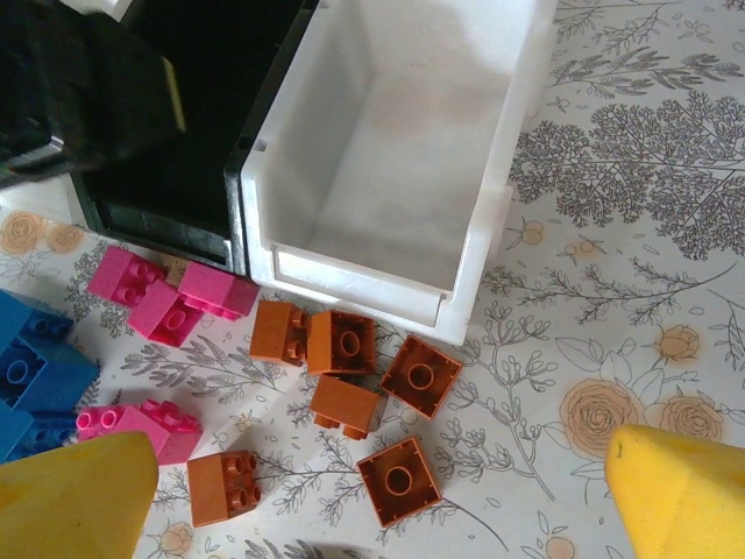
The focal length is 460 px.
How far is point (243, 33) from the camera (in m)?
0.325
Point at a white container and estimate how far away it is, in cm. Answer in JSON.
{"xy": [376, 195], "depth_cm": 28.9}
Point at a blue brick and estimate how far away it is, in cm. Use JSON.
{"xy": [44, 373], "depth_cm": 25.0}
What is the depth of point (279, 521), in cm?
24.1
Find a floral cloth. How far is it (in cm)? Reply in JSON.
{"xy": [609, 325], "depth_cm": 24.1}
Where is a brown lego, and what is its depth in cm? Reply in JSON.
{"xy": [397, 474], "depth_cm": 21.9}
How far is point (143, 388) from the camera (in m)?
0.279
